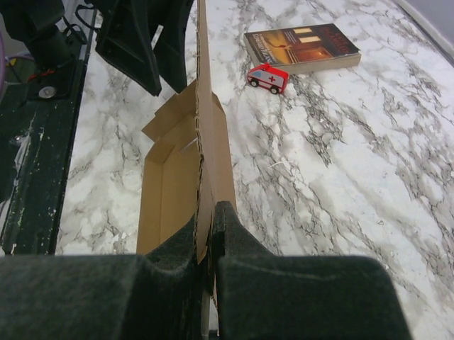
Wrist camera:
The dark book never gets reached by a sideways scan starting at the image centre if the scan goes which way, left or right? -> Left.
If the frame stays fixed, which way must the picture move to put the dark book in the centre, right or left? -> Left.
